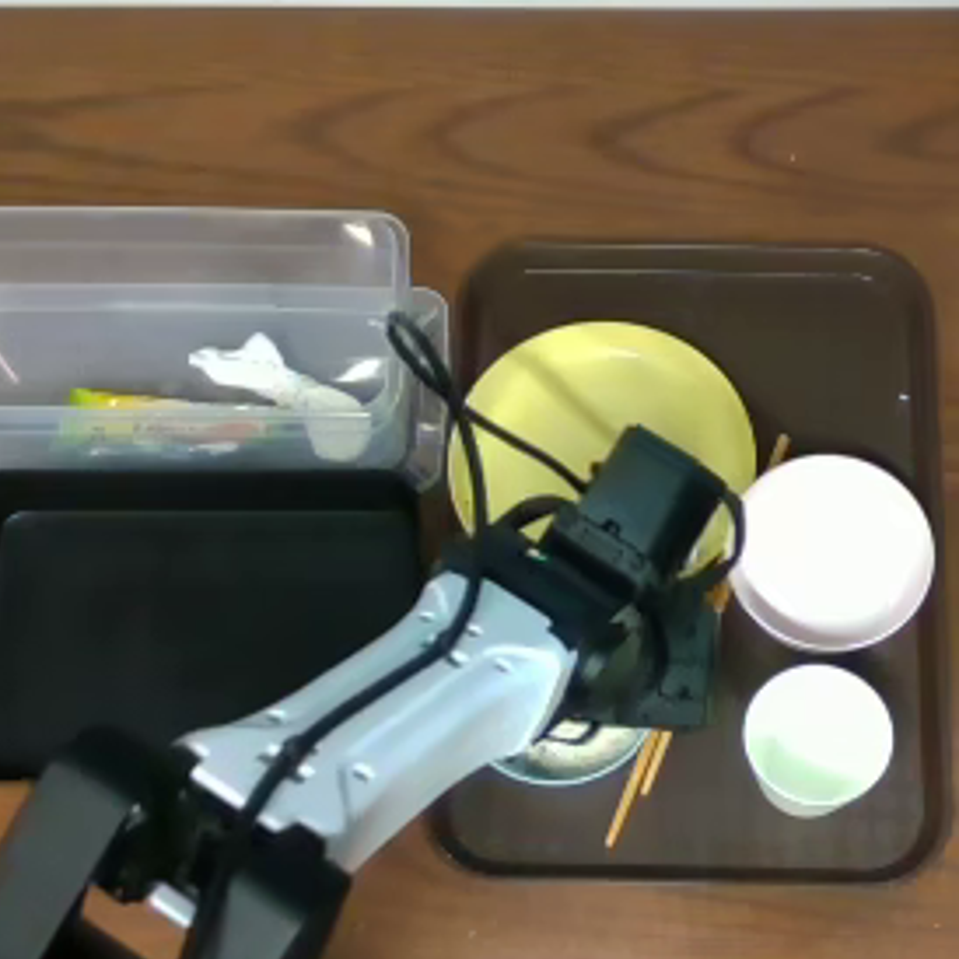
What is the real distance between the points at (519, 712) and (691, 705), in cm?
21.1
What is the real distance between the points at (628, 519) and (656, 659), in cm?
10.4
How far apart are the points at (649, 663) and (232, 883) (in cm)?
34.3
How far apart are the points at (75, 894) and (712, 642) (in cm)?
40.2
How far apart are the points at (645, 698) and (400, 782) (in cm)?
27.7
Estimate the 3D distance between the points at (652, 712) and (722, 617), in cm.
5.9
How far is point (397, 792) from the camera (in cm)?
52.9
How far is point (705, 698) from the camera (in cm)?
79.7
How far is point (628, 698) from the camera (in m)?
0.77
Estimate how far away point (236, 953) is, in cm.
44.4
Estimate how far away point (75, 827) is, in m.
0.46
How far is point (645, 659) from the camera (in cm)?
75.9
